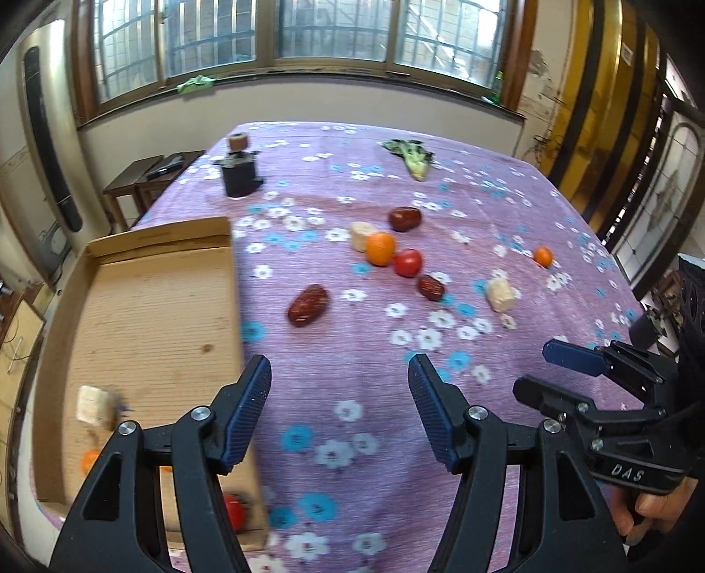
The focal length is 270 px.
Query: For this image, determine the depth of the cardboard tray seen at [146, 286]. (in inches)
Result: Somewhere near 9.5 in.
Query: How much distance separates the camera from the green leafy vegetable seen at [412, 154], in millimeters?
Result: Maybe 479 mm.
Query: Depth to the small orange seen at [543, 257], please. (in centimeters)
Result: It's about 31.1 cm away.
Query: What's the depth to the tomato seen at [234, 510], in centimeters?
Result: I'd estimate 11.6 cm.
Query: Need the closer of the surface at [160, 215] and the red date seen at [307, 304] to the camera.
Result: Closer: the red date seen at [307, 304]
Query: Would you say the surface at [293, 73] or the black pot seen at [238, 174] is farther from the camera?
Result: The surface at [293, 73] sits farther back.
